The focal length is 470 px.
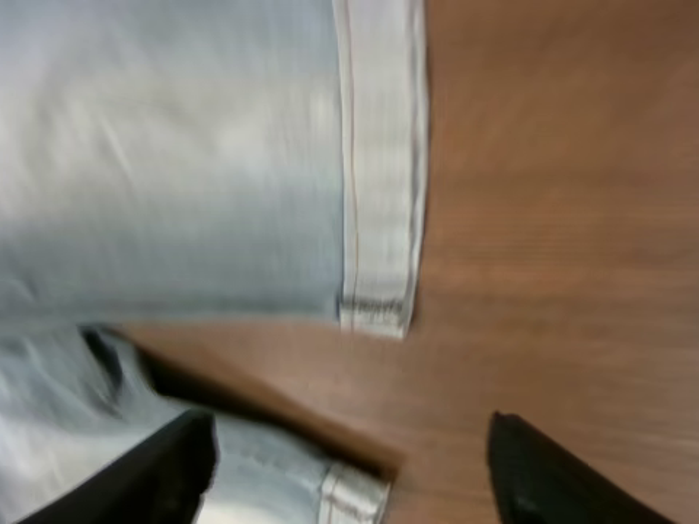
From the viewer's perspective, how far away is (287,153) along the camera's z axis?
24.0 centimetres

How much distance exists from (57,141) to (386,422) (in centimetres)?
25.9

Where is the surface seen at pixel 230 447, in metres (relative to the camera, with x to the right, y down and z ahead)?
(-0.078, 0.122, 0.309)

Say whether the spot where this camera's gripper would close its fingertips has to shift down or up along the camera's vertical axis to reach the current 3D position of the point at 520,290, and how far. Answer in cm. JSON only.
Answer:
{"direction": "up", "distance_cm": 2.1}

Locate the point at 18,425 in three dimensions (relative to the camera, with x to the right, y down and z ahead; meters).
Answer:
(-0.270, 0.134, 0.383)

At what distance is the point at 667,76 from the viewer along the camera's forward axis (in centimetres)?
18.0

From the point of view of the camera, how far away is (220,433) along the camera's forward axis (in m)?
0.31

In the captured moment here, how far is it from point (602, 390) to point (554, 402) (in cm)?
2.2

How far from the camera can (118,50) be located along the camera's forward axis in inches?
10.08

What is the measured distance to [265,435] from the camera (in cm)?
29.7

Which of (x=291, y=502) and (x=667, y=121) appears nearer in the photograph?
(x=667, y=121)

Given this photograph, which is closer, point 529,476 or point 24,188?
point 529,476

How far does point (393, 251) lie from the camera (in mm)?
236

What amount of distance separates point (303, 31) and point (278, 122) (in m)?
0.04

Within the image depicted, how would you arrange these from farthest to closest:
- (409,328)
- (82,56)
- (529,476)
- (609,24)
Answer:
(82,56)
(409,328)
(609,24)
(529,476)

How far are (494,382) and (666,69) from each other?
15.5 cm

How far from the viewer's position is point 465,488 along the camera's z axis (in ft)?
0.85

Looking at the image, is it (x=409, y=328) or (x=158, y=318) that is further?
(x=158, y=318)

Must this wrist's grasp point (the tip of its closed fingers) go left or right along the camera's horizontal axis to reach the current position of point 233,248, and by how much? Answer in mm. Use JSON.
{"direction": "left", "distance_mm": 65}

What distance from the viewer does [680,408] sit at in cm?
21.1

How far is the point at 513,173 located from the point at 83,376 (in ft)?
1.04

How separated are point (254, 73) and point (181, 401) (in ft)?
0.70

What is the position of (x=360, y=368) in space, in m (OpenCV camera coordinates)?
(0.006, 0.059, 0.261)

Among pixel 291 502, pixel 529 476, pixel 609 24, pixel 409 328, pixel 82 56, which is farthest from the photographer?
pixel 291 502

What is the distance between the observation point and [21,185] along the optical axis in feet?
1.01

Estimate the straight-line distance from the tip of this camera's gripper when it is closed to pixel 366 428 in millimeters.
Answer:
186

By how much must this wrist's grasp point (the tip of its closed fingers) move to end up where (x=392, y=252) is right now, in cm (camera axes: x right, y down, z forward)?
(2.1, -3.9, 14.1)
